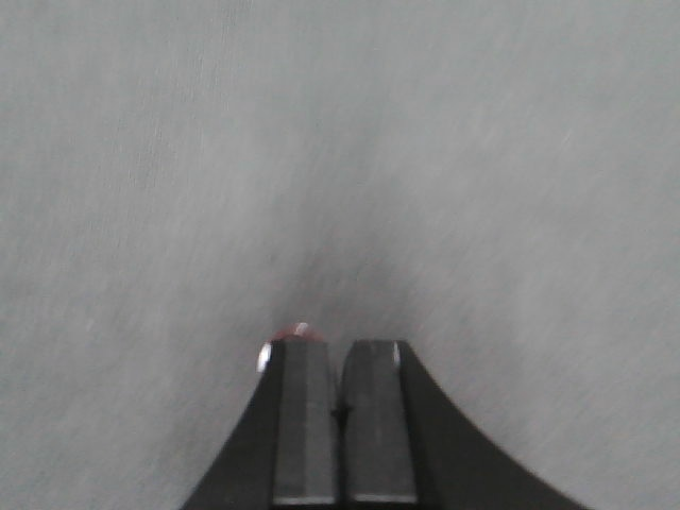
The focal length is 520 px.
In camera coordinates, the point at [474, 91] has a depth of 36.6 centimetres.
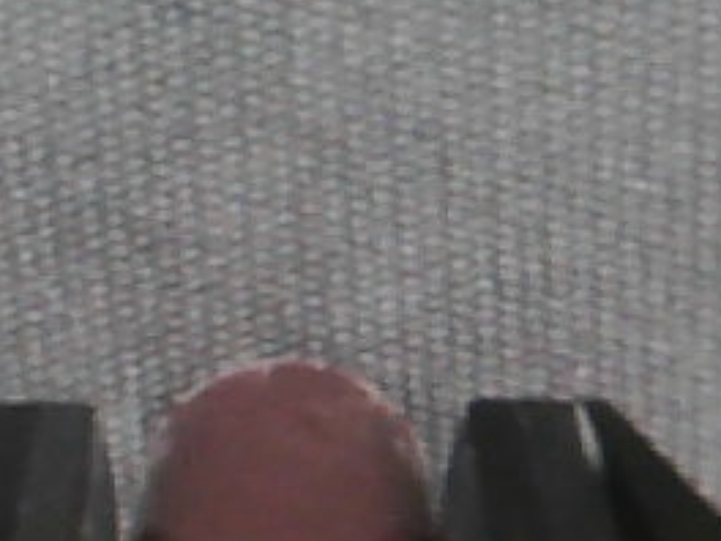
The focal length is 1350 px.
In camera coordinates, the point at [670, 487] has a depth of 9.6 centimetres.
